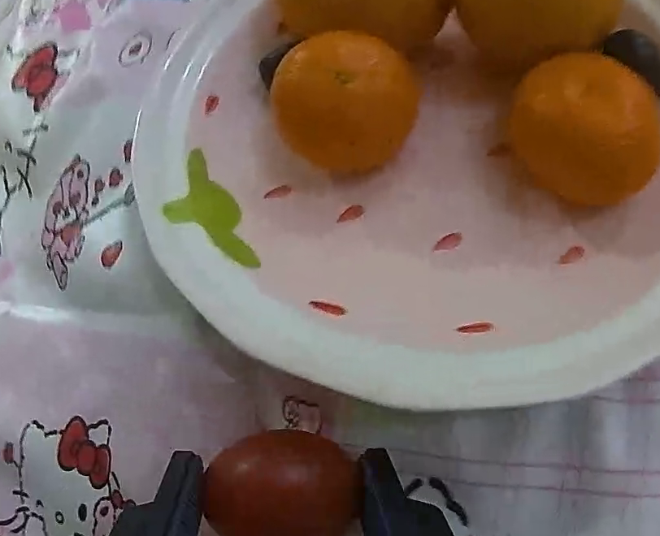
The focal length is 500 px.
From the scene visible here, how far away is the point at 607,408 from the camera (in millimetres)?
108

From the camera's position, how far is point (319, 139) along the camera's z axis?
0.456ft

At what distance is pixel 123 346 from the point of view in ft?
0.509

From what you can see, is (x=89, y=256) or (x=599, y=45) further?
(x=89, y=256)

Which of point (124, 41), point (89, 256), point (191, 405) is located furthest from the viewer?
point (124, 41)

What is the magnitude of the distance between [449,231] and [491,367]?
0.050m

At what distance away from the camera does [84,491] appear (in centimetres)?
14.2

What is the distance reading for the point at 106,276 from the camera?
0.161 metres

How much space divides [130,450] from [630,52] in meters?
0.201

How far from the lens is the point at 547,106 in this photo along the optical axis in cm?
11.8

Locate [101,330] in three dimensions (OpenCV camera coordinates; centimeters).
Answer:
(-7.9, 2.0, 15.9)

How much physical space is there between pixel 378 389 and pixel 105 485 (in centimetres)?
10.2

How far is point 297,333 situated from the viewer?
0.388 ft

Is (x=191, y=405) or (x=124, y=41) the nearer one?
(x=191, y=405)

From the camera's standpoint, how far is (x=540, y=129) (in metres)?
0.120

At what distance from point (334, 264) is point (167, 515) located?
0.084 metres

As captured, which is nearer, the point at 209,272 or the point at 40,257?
the point at 209,272

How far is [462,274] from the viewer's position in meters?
0.136

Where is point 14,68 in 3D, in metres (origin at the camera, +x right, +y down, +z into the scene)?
(-0.158, -0.111, 0.208)

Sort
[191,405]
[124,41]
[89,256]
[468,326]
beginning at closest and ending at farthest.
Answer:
[468,326] < [191,405] < [89,256] < [124,41]

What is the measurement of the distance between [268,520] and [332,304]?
0.058 m

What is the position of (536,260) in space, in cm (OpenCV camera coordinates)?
(5.7, -0.3, 13.1)

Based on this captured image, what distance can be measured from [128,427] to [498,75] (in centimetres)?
16.9
